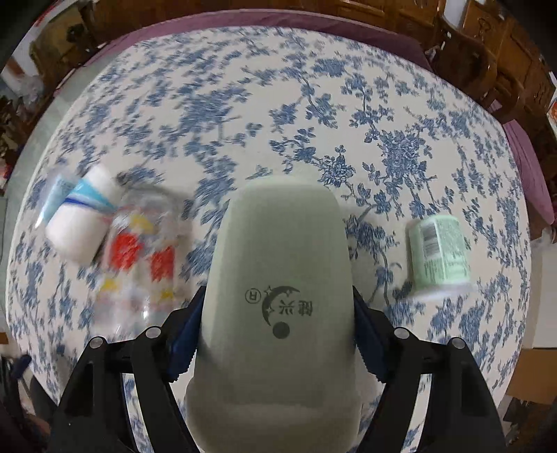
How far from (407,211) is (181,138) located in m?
0.24

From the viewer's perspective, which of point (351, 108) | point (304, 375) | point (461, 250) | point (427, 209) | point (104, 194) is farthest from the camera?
point (351, 108)

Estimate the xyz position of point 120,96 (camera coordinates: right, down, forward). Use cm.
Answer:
(-27.0, -23.8, 23.5)

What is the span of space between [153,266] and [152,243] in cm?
1.6

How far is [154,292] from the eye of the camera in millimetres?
145

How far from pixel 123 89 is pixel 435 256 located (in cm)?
49.3

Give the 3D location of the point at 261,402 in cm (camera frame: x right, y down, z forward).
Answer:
(-0.7, 7.0, 6.9)

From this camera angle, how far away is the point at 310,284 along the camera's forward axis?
0.09m

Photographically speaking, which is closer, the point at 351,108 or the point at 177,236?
the point at 177,236

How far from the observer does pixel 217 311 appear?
0.09 metres

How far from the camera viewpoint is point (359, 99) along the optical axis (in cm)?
21.4

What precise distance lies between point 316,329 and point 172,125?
250mm

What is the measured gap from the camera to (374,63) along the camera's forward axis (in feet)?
0.80

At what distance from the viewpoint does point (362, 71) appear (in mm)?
233

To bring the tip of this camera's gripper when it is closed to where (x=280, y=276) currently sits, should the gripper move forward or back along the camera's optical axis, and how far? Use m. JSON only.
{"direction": "back", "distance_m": 0.035}

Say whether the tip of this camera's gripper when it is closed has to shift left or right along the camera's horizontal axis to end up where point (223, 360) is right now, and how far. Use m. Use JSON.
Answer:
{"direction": "left", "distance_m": 0.024}

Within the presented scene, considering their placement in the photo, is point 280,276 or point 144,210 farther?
point 144,210

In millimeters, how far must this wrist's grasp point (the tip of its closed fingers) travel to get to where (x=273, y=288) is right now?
40

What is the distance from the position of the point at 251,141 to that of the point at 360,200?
0.385 ft

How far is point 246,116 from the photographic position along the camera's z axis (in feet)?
0.67

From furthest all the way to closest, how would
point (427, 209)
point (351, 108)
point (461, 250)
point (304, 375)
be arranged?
point (351, 108), point (427, 209), point (461, 250), point (304, 375)

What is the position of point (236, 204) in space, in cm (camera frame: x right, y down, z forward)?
(-2.1, -1.6, 11.0)

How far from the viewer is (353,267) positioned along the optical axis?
166 millimetres

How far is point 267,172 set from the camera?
0.612 feet

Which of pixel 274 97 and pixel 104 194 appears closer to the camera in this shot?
pixel 104 194

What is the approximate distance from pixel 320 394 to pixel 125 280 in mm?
125

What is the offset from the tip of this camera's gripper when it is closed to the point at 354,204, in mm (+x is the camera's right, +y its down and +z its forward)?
(67, -63, 50)
